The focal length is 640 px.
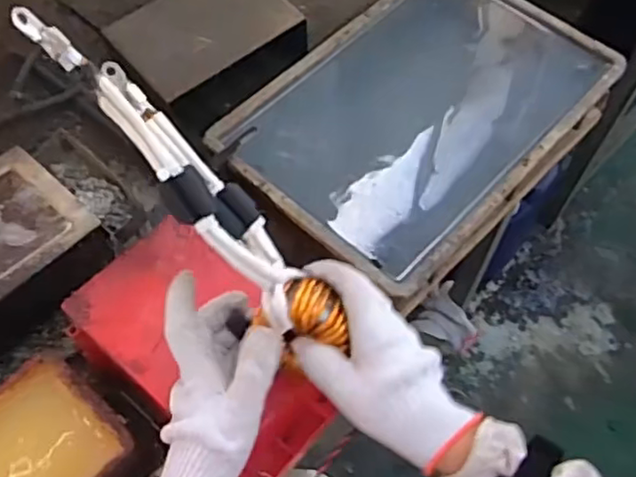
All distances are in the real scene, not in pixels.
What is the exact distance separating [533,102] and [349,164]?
0.323 meters

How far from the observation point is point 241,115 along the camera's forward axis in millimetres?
735

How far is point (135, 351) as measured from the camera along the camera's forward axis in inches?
20.53

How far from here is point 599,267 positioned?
164.5cm

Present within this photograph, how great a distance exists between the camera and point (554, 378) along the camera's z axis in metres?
1.495

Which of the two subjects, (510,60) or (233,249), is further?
(510,60)

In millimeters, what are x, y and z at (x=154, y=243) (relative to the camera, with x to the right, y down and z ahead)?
(-145, 6, 571)

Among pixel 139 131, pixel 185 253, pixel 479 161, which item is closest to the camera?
pixel 139 131

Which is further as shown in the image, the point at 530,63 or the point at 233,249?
the point at 530,63

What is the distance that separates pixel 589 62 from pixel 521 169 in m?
0.232

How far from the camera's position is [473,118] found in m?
0.975

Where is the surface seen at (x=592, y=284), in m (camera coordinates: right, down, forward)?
(0.712, 0.123, 1.629)

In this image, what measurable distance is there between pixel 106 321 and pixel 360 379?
244mm

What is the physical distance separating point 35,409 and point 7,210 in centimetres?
20.6

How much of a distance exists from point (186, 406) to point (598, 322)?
1.420 metres

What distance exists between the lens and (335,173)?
1.110 m

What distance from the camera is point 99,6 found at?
0.951 meters

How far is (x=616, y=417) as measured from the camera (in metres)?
1.569

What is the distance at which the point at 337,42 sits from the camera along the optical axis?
2.619 feet

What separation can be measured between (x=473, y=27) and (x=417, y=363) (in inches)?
25.79

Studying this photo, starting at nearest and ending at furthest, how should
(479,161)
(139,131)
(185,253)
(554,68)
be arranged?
(139,131) → (185,253) → (554,68) → (479,161)

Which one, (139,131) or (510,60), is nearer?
(139,131)

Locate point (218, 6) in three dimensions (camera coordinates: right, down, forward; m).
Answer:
(-0.121, -0.281, 0.806)
